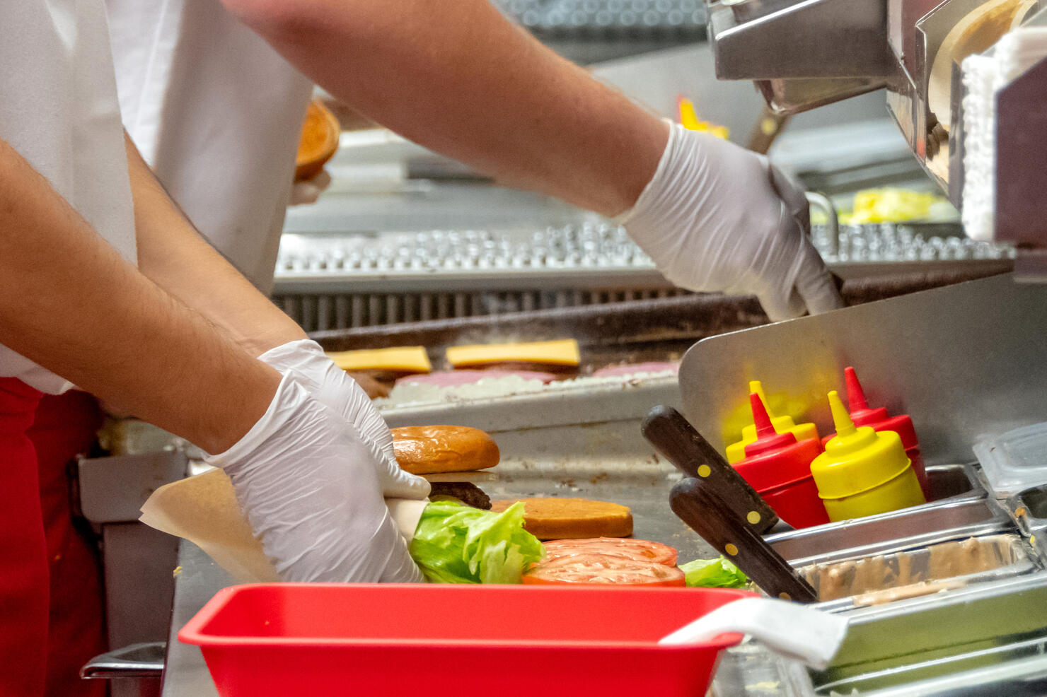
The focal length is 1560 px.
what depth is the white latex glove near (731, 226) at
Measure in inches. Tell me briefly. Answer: Maybe 51.2 in.
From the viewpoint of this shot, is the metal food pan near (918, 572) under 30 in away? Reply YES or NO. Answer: NO
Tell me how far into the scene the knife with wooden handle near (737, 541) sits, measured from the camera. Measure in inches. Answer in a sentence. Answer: It's 36.4 in away.
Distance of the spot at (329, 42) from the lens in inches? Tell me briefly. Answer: 47.3 in or so.
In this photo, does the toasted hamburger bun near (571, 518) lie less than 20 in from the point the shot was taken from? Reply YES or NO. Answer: NO
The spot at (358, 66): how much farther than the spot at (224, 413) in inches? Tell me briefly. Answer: 9.3 in.
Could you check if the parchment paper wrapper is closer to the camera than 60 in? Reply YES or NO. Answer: YES
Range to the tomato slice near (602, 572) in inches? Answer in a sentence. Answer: The depth is 37.9 in.
